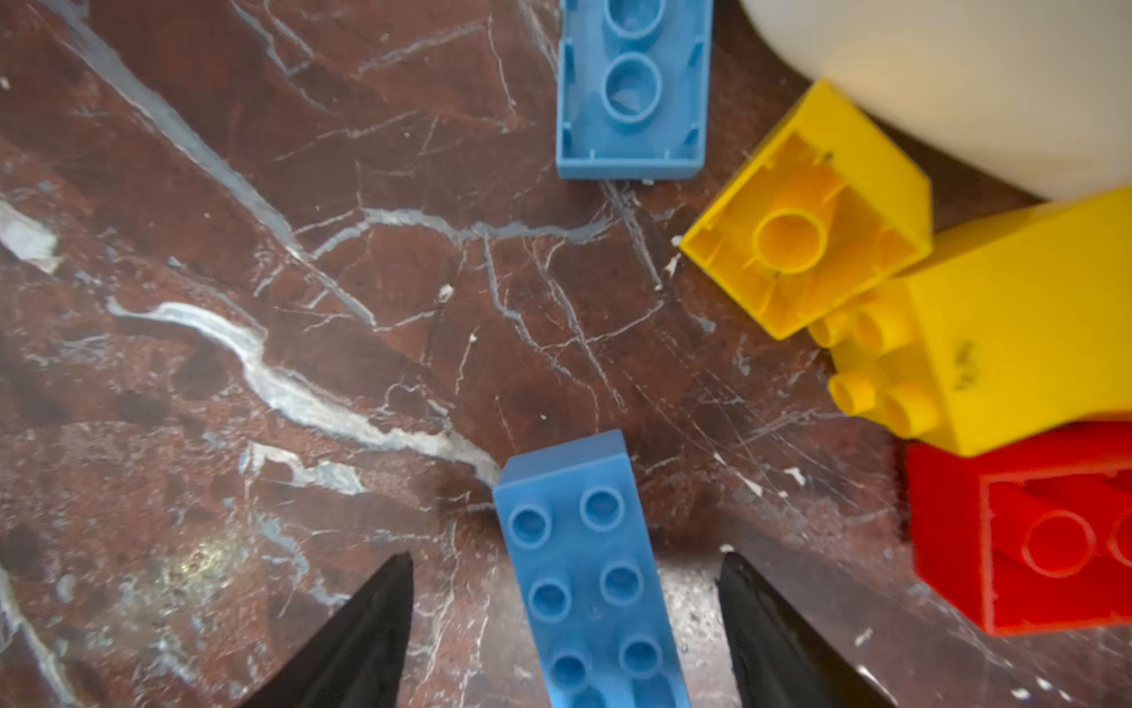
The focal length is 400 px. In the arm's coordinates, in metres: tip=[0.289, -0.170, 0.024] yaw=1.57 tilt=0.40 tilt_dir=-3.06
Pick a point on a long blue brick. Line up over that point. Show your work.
Long blue brick: pixel (588, 570)
Spot straight below the gripper: (562, 576)
Error right in the image: about 0.006 m
Error up in the image: about 0.006 m
Image right, in the arm's axes = (cos(yaw), sin(yaw)) = (cos(1.57), sin(1.57)) = (0.001, 1.000)
Image up, in the arm's axes = (-sin(yaw), cos(yaw)) = (-1.000, 0.001)
Move = error right * image right + error up * image up = 0.006 * (0.001, 1.000) + 0.006 * (-1.000, 0.001) = (-0.006, 0.006) m
Goal = tip + move = (0.289, -0.170) + (-0.006, 0.006) = (0.283, -0.164) m
Distance to move = sqrt((-0.006)^2 + 0.006^2) = 0.008 m
Lined up already (within 0.02 m)? 0.008 < 0.02, so yes
